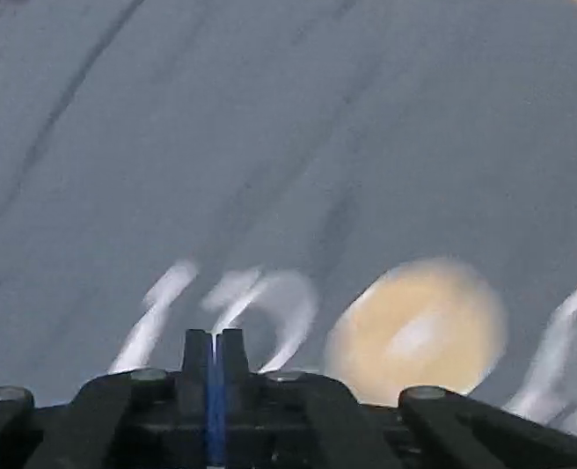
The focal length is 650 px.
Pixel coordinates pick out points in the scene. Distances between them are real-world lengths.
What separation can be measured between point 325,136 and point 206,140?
0.060 metres

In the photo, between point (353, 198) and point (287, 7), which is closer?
point (353, 198)

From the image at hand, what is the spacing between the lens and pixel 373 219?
28.2 cm

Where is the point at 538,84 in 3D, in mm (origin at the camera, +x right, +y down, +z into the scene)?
(139, -80, 338)

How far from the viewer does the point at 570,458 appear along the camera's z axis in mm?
75

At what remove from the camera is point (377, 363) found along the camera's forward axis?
0.234 metres

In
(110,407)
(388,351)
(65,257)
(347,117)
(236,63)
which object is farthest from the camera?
(236,63)

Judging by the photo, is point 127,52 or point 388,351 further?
point 127,52

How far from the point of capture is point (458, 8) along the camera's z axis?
39.8 cm

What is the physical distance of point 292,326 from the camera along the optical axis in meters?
0.248

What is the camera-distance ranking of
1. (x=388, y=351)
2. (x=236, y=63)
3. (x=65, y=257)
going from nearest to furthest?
(x=388, y=351) < (x=65, y=257) < (x=236, y=63)

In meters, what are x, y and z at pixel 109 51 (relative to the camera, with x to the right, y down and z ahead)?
(-0.112, -0.116, 0.396)

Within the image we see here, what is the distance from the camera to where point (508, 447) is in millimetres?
83

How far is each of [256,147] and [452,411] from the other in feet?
0.788

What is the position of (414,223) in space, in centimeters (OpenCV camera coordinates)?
(5.4, -0.5, 27.8)

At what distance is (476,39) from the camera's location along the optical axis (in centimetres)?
37.2

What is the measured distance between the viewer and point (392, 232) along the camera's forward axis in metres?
0.276

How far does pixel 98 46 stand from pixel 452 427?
0.379m

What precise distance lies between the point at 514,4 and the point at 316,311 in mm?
270

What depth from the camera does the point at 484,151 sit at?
305mm

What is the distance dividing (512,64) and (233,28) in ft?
0.568

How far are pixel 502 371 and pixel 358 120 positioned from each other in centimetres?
15.3

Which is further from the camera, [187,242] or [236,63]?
[236,63]
